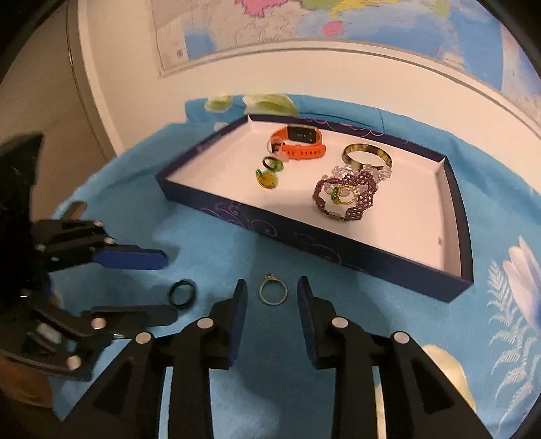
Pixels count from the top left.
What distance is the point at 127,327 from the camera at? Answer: 8.4 centimetres
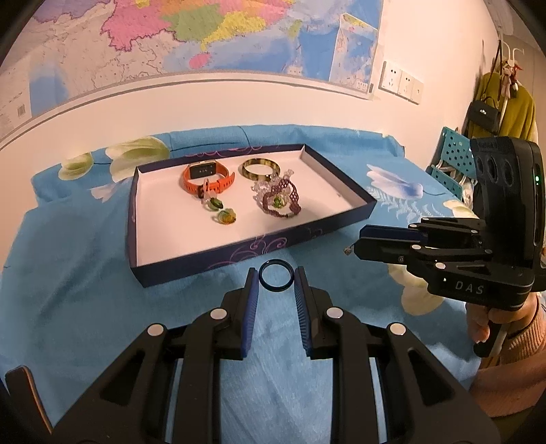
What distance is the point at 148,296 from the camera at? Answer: 15.5 centimetres
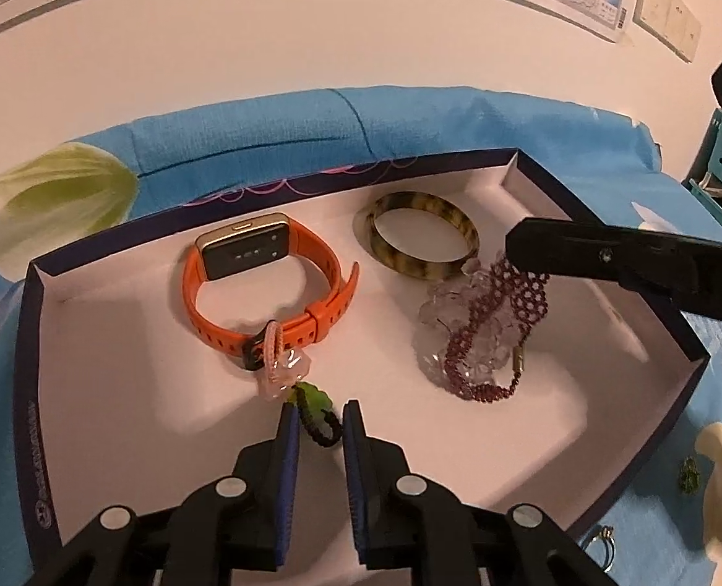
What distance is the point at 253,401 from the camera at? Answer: 13.1 centimetres
